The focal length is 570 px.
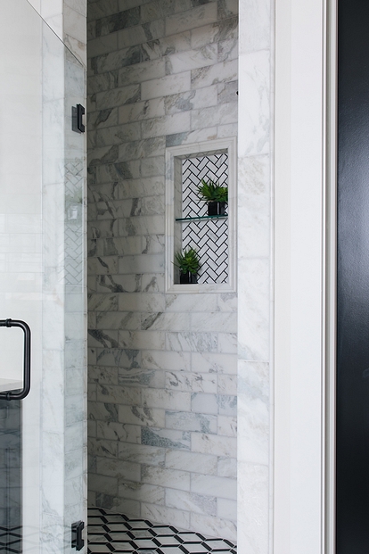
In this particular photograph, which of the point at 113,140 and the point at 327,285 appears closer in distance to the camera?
the point at 327,285

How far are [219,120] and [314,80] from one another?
4.55 feet

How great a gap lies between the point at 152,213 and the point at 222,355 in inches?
35.4

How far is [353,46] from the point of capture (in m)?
1.76

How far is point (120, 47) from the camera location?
135 inches

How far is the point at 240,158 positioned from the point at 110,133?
5.96 ft

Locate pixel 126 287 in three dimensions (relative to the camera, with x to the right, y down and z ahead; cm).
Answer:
(-34, 6, 335)

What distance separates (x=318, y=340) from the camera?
1.67 meters

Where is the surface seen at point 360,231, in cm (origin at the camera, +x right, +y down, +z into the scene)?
(52, -13, 173)

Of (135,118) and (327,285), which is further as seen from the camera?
(135,118)

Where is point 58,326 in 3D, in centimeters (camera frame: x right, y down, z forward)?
(-47, 18, 209)

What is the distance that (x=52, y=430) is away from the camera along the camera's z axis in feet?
6.90

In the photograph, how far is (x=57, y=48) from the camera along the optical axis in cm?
207

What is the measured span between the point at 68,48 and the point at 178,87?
1.12m

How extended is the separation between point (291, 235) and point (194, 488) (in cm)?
184

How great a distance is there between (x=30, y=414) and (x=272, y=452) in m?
0.81

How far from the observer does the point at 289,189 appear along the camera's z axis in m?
1.74

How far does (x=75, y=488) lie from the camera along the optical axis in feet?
7.03

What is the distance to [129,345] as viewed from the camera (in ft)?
10.9

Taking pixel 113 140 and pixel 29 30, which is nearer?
pixel 29 30

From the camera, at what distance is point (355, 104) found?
1751mm
